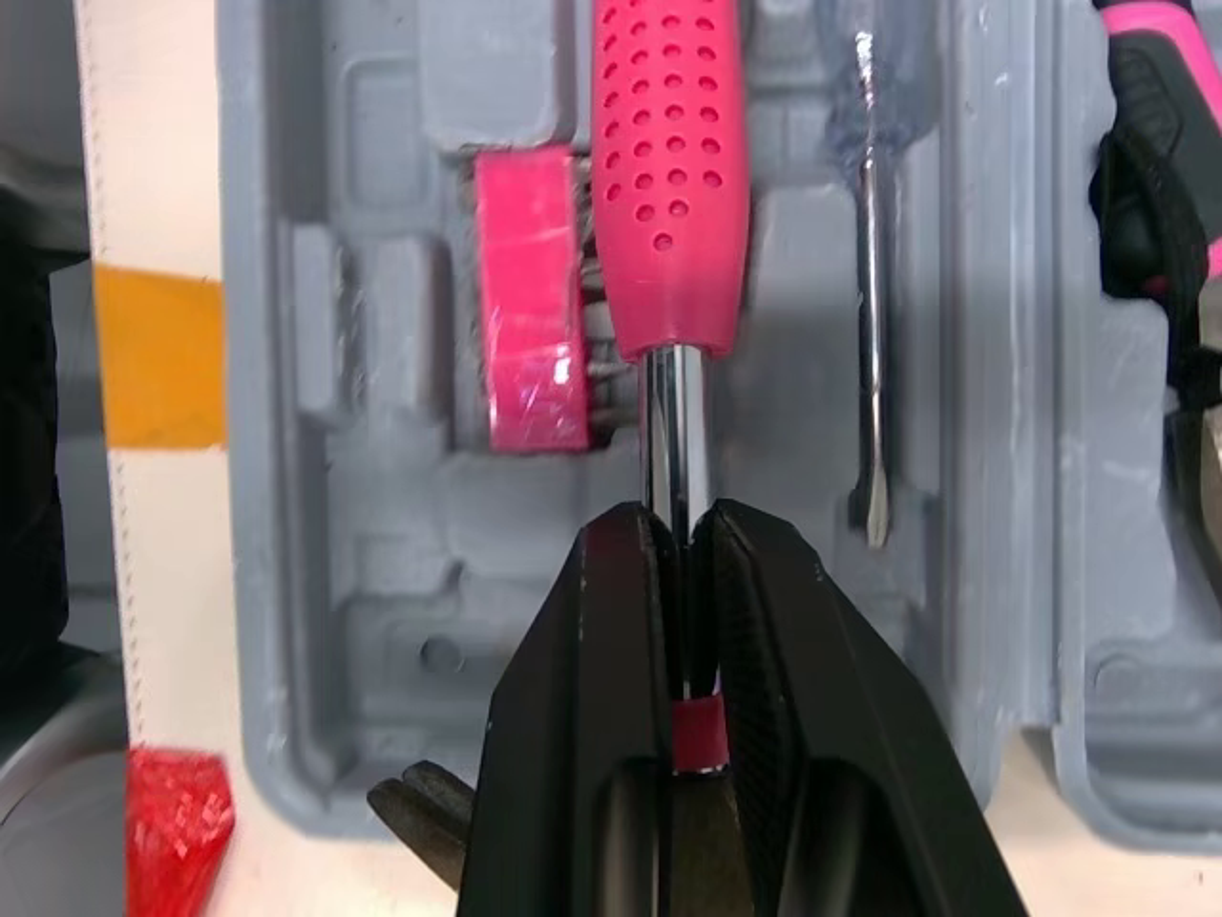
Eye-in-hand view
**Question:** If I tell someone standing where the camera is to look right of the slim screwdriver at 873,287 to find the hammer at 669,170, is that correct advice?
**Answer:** No

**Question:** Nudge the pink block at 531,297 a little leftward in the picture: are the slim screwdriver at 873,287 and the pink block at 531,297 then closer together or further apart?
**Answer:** Further apart

